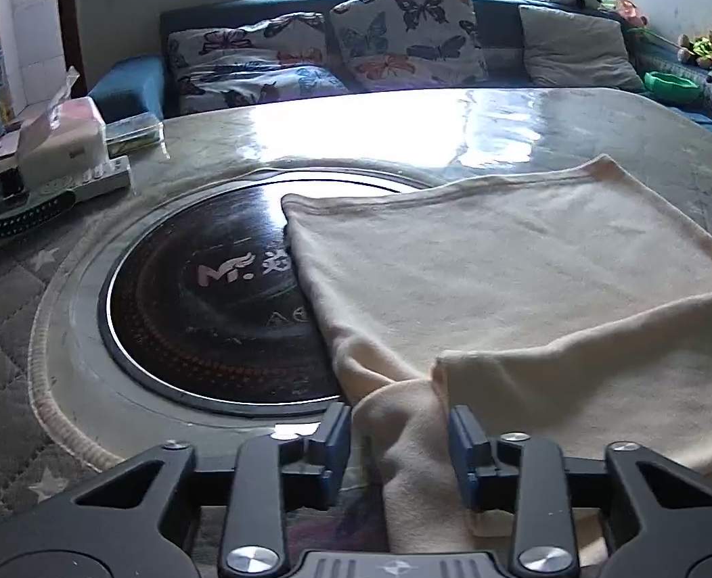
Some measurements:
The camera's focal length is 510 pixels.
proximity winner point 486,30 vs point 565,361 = point 565,361
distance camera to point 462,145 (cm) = 45.8
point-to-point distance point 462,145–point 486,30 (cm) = 192.5
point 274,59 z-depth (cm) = 173.6
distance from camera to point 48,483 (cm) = 17.4
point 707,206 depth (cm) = 36.9
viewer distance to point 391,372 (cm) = 22.0
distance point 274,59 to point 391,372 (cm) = 179.4
